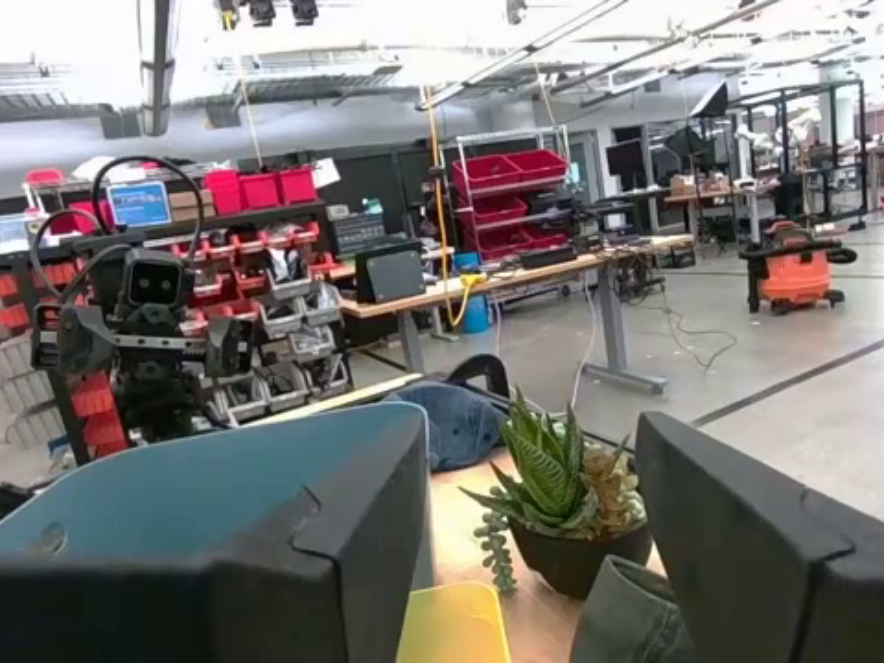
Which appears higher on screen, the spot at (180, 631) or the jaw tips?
The jaw tips
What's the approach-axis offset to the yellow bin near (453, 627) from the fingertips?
Around 14.4 cm
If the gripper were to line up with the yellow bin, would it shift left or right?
Left
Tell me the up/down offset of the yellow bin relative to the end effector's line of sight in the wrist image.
Down: 20.0 cm
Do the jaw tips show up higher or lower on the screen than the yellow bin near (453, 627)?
Higher
